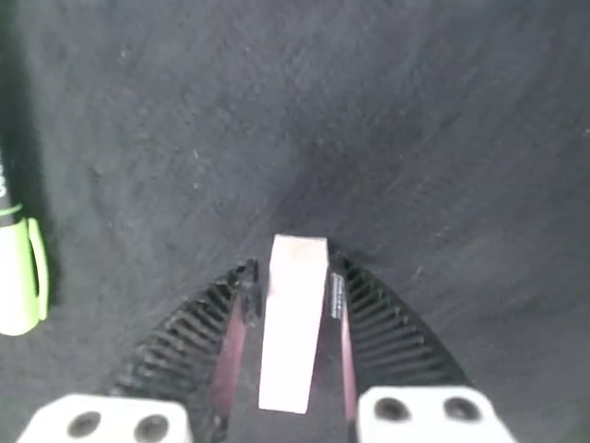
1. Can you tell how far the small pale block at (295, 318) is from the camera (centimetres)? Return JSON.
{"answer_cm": 11.9}
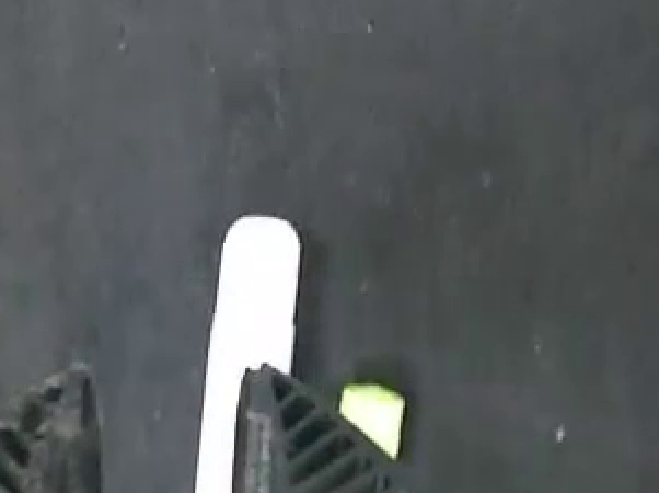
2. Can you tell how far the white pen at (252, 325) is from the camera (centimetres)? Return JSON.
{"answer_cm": 15.0}
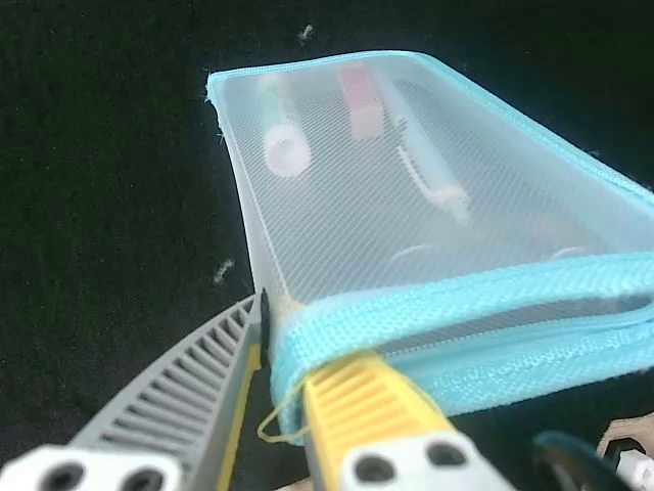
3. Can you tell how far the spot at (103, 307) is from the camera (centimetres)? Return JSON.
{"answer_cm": 27.3}
